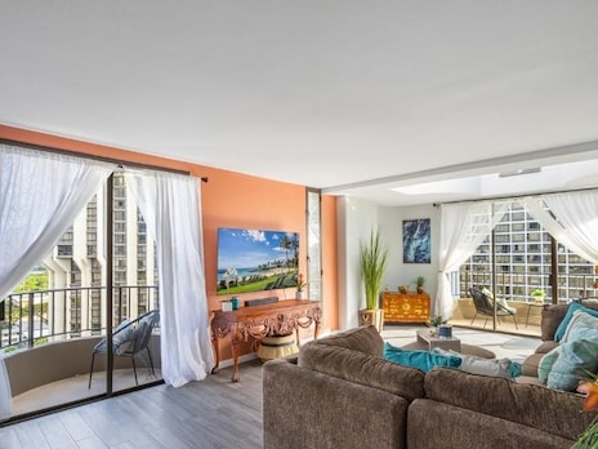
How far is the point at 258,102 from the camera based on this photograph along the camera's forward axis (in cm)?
256

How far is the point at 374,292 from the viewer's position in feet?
20.2

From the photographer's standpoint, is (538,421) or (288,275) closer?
(538,421)

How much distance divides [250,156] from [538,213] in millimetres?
4637

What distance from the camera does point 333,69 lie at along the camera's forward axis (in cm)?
211

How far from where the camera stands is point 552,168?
5262mm

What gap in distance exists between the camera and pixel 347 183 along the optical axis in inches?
217

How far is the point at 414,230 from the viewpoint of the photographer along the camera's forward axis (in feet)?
23.5

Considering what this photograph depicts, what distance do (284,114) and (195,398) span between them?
2.73 m

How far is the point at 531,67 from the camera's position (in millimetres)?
2082

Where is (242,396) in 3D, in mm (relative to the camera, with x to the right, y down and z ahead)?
(-542, 1683, 3426)

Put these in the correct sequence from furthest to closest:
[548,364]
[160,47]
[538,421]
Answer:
1. [548,364]
2. [160,47]
3. [538,421]

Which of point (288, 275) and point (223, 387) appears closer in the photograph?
point (223, 387)

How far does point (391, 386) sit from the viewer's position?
1640 millimetres

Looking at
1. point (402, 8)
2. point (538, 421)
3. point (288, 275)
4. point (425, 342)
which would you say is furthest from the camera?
point (288, 275)

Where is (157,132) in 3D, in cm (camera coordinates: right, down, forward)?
(-121, -78, 317)

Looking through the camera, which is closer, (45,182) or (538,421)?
(538,421)

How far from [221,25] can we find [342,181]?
3780 millimetres

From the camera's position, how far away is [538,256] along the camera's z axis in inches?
230

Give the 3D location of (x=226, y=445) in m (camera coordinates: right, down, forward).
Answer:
(-0.53, 1.62, 2.55)

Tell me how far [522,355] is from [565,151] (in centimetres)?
274

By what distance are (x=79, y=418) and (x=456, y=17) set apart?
3.90 meters

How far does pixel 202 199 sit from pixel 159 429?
7.92 ft
